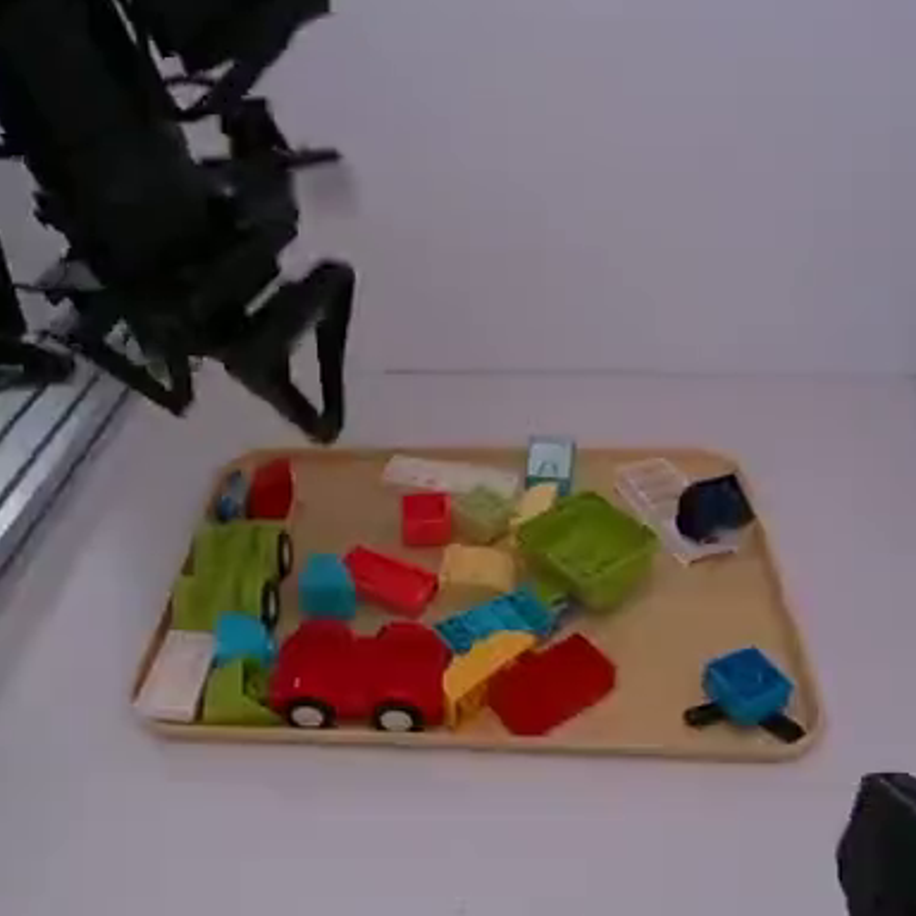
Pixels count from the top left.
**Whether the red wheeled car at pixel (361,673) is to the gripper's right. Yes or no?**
No

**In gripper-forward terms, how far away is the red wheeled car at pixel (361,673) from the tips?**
340 mm

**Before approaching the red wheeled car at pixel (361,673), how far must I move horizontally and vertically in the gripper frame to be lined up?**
Left by 21 mm and down by 238 mm

